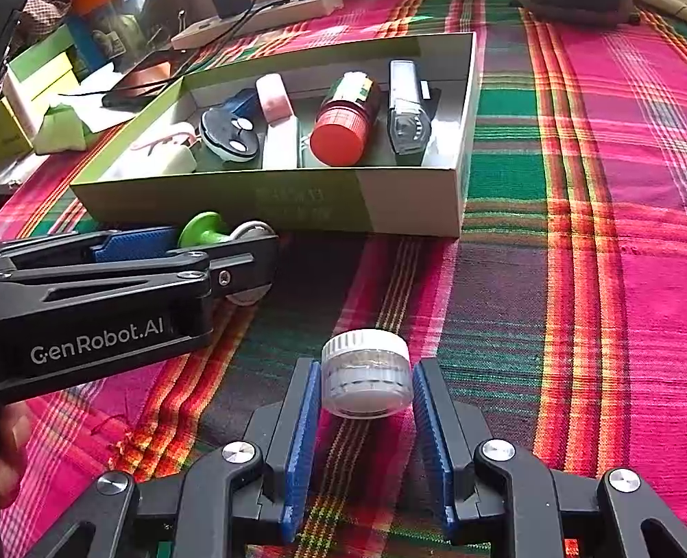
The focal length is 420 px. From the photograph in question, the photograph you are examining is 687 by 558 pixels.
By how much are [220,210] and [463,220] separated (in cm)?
11.5

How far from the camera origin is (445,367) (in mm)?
135

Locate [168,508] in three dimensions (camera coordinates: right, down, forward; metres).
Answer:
(-0.033, 0.043, 0.066)

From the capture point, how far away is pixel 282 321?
0.165 metres

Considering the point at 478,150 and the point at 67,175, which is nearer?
the point at 478,150

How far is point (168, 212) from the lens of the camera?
218mm

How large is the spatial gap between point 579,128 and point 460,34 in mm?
94

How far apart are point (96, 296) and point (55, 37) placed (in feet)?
2.340

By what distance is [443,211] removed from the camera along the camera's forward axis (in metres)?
0.159

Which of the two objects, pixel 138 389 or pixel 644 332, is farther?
pixel 138 389

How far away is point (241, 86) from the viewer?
30.3 centimetres

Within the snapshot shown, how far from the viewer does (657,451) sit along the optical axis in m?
0.093

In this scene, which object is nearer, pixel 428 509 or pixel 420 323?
pixel 428 509

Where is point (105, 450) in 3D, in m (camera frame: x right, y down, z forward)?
(-0.098, 0.071, 0.144)

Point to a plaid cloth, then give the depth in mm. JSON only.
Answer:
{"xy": [672, 216], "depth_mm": 143}

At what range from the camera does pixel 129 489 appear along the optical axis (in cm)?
6.5

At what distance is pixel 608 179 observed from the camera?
0.546 feet

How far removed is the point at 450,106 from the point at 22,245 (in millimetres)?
237
